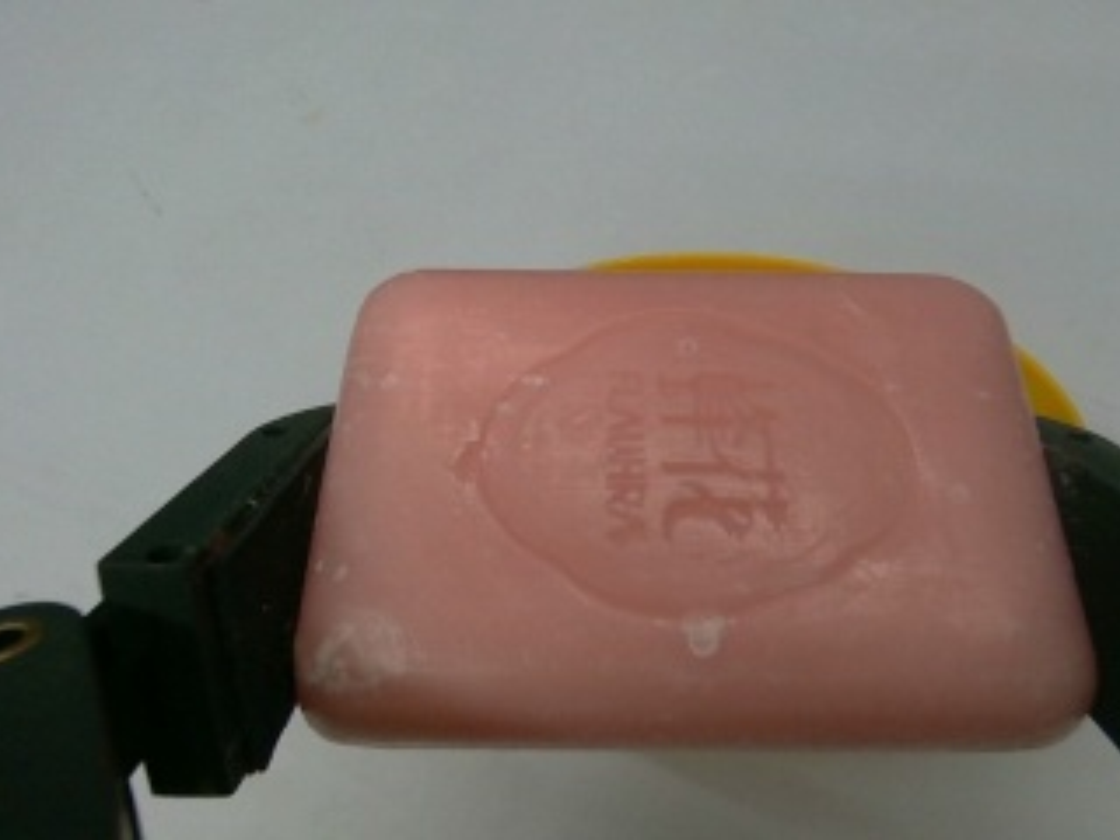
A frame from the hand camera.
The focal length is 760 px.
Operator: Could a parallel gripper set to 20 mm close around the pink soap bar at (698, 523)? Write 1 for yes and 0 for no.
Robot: 0
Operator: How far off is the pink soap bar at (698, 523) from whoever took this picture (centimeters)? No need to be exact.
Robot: 7 cm.
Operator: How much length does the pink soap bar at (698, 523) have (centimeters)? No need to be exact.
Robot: 7 cm.
